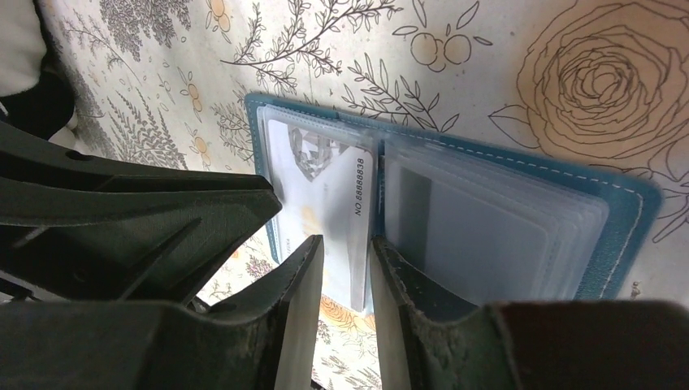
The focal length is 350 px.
point (269, 117) rearward offset from point (617, 223) (inches) ... 2.6
camera-to-point (510, 150) distance (inches) ... 4.0
depth to point (564, 137) (inches) ... 3.6
